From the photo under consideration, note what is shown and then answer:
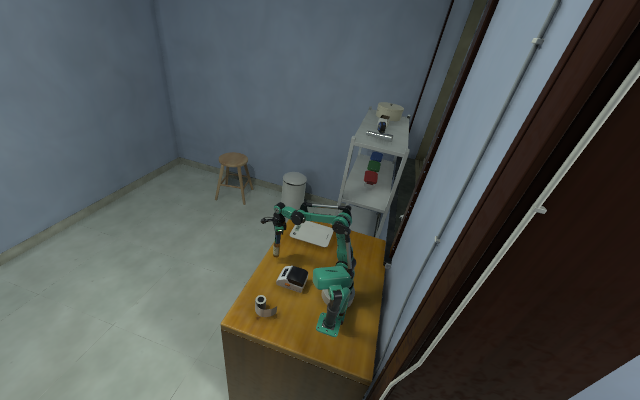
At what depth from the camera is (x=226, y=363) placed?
121.6 centimetres

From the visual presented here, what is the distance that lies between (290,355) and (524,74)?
1.076 metres

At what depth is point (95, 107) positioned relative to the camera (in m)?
2.273

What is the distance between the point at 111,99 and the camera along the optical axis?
7.822ft

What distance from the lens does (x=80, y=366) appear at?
1.509 meters

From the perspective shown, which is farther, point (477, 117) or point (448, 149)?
point (448, 149)

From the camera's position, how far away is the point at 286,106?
2.669m

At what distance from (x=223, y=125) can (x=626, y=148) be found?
310.9 centimetres

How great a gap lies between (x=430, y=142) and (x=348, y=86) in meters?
0.871

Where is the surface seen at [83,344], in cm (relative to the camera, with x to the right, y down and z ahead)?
(-139.5, 85.2, 160.0)

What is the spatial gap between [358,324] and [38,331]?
6.331ft

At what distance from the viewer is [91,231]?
2316 mm

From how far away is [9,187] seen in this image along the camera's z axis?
1.872 metres

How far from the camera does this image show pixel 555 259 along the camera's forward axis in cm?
42.1

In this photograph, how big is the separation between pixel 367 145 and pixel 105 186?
249.7 centimetres

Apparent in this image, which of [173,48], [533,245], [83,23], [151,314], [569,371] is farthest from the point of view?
[173,48]

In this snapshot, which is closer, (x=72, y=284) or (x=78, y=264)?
(x=72, y=284)

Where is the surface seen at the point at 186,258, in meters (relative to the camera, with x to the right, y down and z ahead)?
(-1.093, 0.479, 2.222)

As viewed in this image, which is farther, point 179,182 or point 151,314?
point 179,182

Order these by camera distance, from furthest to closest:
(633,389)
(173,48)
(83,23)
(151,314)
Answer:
(173,48)
(83,23)
(151,314)
(633,389)

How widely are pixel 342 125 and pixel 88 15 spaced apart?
2.148 meters

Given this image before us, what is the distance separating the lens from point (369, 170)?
2124mm

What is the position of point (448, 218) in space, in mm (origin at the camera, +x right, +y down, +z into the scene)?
(313, 45, 662)
